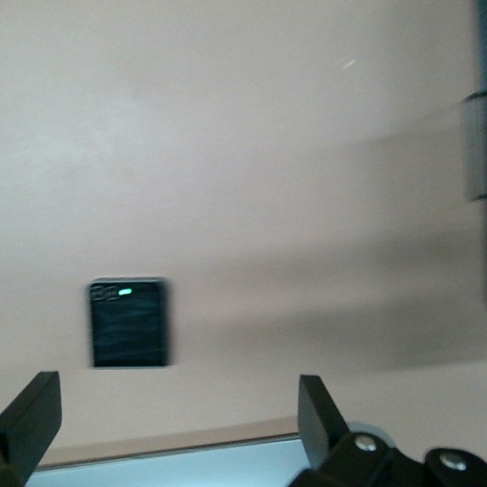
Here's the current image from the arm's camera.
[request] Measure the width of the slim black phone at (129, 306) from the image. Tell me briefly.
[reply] 7 cm or so.
